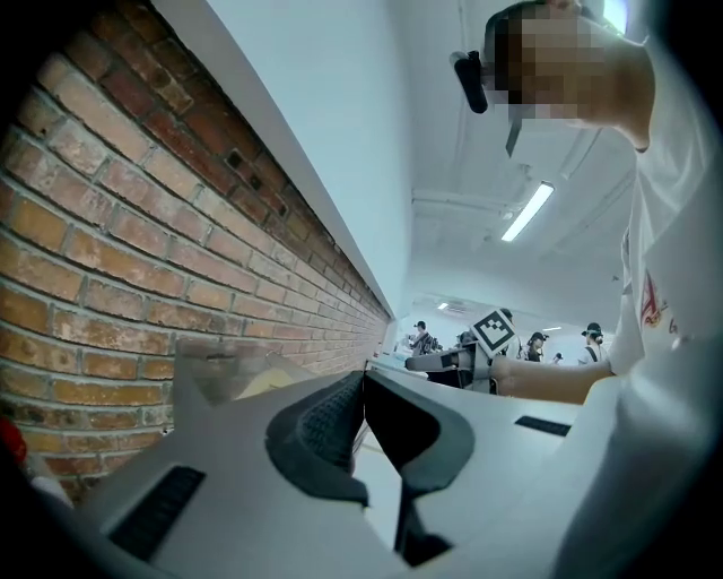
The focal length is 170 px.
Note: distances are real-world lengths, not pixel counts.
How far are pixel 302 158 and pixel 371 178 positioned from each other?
1.393ft

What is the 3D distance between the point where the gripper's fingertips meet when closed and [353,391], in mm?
23

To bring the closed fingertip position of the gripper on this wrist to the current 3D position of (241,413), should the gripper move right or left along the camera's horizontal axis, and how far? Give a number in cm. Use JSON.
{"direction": "left", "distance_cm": 5.7}

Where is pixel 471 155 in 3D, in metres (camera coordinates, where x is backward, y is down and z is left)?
(-1.448, -1.533, -1.274)

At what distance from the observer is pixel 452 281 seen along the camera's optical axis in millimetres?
3096

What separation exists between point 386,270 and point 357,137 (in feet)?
3.144

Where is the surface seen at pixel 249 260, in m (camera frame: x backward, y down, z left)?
(-0.388, -0.073, 0.285)

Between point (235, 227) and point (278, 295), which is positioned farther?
point (278, 295)

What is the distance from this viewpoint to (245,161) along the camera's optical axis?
0.297 meters

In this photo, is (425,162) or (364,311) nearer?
(364,311)

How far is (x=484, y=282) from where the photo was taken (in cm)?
288.1

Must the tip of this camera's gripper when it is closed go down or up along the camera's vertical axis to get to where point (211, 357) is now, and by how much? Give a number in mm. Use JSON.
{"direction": "down", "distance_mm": 113}

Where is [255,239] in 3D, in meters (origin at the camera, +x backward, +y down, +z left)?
(-0.392, -0.129, 0.271)

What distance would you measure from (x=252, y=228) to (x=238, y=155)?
18.0 cm

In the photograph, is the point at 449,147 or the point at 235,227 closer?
the point at 235,227

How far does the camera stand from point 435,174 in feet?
6.007

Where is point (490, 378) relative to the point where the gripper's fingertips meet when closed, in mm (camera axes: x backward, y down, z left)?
(-105, 90, -200)

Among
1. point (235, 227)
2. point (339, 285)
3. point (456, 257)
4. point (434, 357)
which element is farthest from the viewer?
point (456, 257)

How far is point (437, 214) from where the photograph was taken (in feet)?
7.980

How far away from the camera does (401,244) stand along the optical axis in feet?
5.911

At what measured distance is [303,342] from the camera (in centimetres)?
69.4

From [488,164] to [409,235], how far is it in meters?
1.393

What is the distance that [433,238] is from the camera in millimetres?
3086

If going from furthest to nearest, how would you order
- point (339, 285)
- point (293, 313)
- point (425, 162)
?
point (425, 162) → point (339, 285) → point (293, 313)

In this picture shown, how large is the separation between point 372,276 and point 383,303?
34.93 inches

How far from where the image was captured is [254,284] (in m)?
0.420

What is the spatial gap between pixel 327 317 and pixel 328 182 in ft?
2.065
